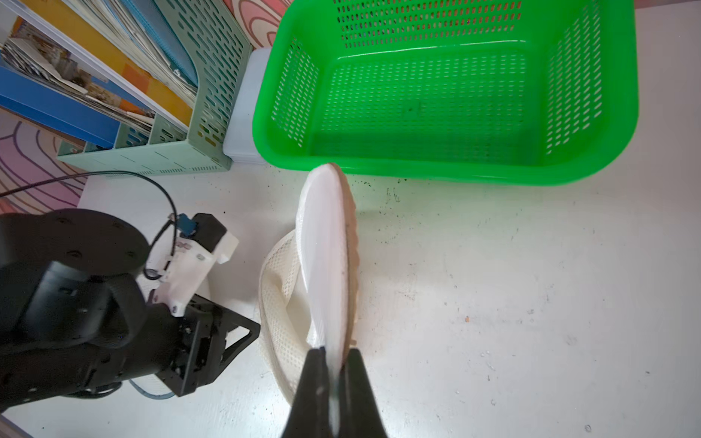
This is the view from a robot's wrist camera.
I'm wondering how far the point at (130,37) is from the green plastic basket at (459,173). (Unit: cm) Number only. 39.9
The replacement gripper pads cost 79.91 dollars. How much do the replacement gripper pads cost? 79.91 dollars
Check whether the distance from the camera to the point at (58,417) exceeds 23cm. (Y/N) Y.
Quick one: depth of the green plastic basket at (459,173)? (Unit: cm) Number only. 24.5
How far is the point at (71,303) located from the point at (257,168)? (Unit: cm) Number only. 30.9
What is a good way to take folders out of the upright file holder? Steady the holder and slide the folders out one at a time so loose papers don't spill.
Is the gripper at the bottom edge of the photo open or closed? It is closed on a white item.
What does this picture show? A gripper holds a thin white item above a white table with an empty bright green basket, a file holder full of folders and papers, and a black robot arm at the left.
